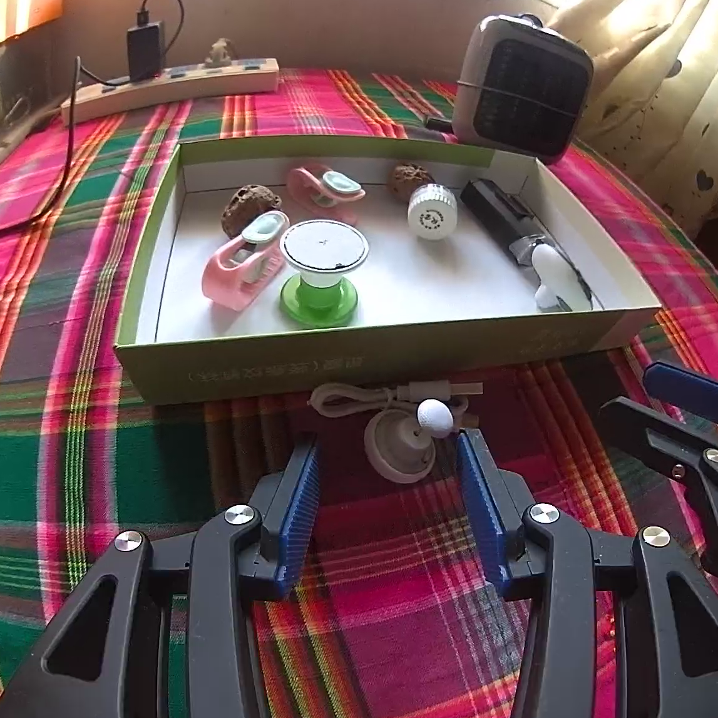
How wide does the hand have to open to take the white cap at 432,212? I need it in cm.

about 2.6 cm

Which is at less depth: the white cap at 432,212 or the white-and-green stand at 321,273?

the white-and-green stand

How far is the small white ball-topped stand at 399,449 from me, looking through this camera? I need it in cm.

about 11.6 cm

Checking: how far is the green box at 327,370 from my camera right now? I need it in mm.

about 129 mm

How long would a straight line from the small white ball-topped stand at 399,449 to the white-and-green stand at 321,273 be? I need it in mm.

about 65 mm

